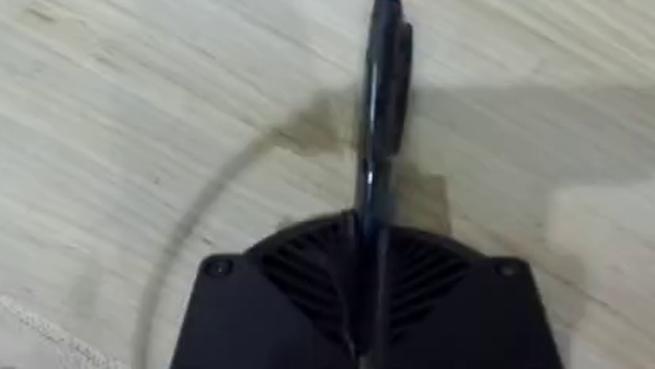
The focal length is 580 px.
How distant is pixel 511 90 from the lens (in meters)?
0.204

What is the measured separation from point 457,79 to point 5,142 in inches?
6.71

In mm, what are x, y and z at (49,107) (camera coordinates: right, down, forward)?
(-104, -29, 221)

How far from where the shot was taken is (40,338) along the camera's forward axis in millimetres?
225

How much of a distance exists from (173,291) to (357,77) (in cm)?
10.5

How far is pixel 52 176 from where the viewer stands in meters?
0.222

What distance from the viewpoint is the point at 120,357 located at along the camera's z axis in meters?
0.222

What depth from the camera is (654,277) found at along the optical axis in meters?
0.201

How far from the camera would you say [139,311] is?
0.221m

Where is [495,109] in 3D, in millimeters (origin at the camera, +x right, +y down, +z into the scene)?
(61, -27, 205)

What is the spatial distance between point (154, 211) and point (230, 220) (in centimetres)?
2.9

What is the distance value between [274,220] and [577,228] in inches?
4.35

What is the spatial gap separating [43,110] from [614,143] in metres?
0.211

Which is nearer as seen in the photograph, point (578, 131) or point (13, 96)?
point (578, 131)

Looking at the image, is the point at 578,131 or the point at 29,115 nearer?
the point at 578,131

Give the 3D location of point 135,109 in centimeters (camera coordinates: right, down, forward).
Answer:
(-7.1, -2.8, 21.8)

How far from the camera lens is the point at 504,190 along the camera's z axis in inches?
8.08

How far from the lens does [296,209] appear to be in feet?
0.700

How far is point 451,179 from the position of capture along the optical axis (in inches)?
8.15
